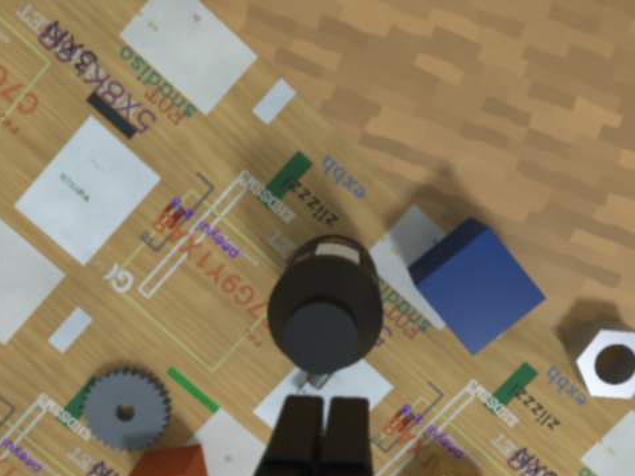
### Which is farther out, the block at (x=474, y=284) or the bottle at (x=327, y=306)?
the block

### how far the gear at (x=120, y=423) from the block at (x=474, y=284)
about 22.4 centimetres

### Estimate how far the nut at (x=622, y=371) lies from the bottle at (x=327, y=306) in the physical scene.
about 20.5 centimetres

